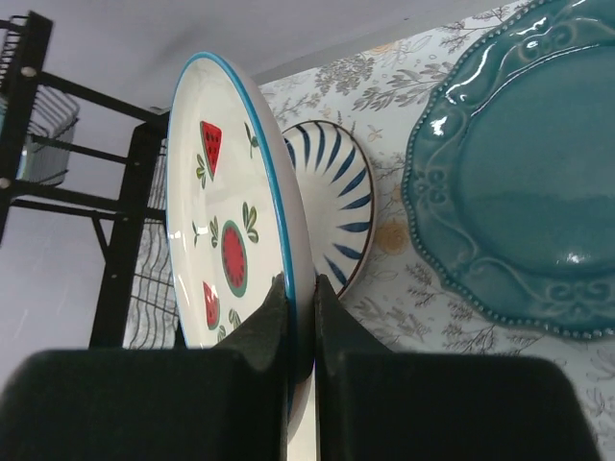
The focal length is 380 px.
Tell me if point x=498, y=146 is nearer to the camera than 110 mm. no
Range to point x=276, y=272? A rough figure will do. 161 mm
Estimate the distance from the camera to point x=536, y=243. A rough figure will do. 224 mm
